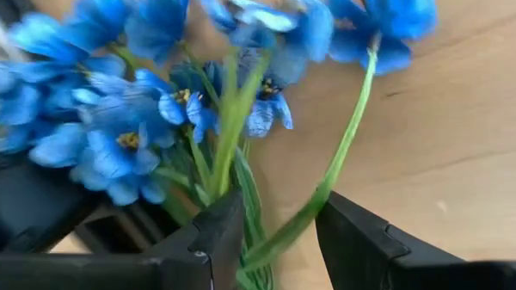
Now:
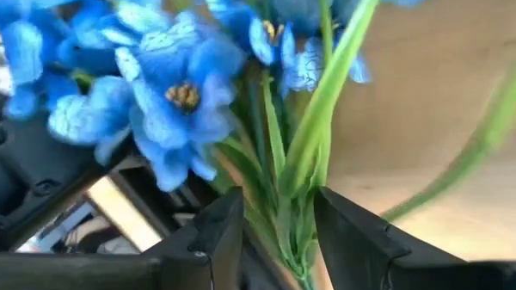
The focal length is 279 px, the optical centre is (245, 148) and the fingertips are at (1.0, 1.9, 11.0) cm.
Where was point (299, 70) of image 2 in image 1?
[250, 125]
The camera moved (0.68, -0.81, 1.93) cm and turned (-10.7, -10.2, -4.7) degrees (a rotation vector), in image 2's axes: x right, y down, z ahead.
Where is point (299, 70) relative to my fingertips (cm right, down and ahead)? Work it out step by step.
Same point in image 1: (250, 125)
Lens distortion: small
Corrected for the turn = (250, 125) rotated by (10.7, 10.2, 4.7) degrees = (306, 73)
Shift in x = 306 - 299 = 7 px, too small to triangulate
Estimated depth: about 9.6 cm
Right of the camera = (x - centre x) * depth / focal length = (299 - 245) * 9.6 / 279 = 1.9 cm
Down from the camera = (y - centre y) * depth / focal length = (70 - 148) * 9.6 / 279 = -2.7 cm
From the fingertips = (right, down, depth) - fingertips = (1.9, -2.7, 9.6) - (1.0, 1.9, 11.0) = (0.9, -4.6, -1.4) cm
Between the fingers? no
